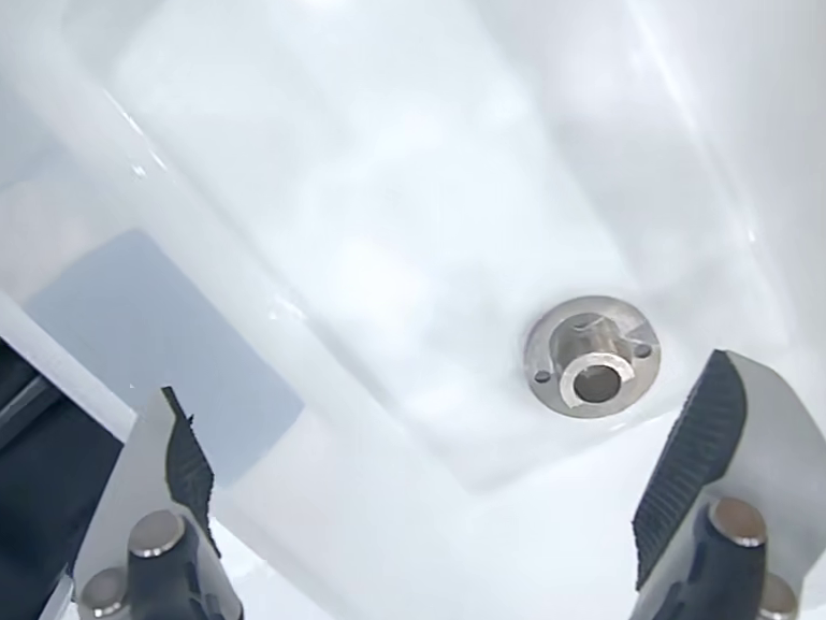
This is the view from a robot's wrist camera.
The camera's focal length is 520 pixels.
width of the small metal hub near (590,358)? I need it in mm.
56 millimetres
